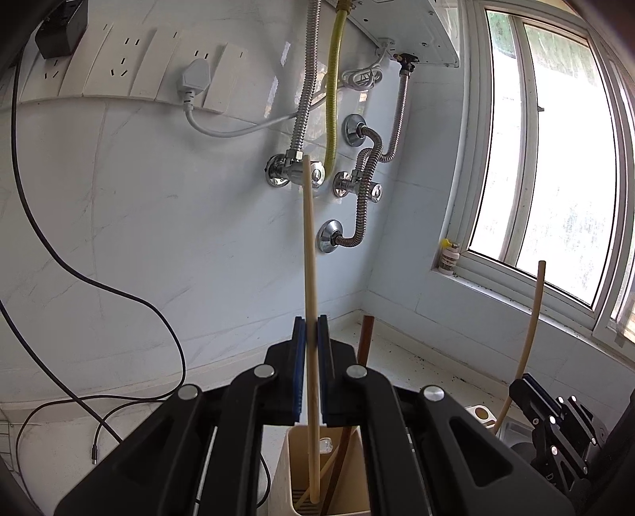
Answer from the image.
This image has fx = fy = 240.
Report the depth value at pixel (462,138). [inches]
It's roughly 17.8 inches from the lens.
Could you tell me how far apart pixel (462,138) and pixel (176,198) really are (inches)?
Just about 23.8 inches.
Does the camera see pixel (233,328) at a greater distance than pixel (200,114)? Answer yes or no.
yes
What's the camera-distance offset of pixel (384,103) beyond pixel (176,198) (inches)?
That's about 7.5 inches.
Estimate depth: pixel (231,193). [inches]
Roughly 11.2 inches.
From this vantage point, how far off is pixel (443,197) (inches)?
About 19.5 inches from the camera.
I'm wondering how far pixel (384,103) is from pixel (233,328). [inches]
It's about 21.0 inches.
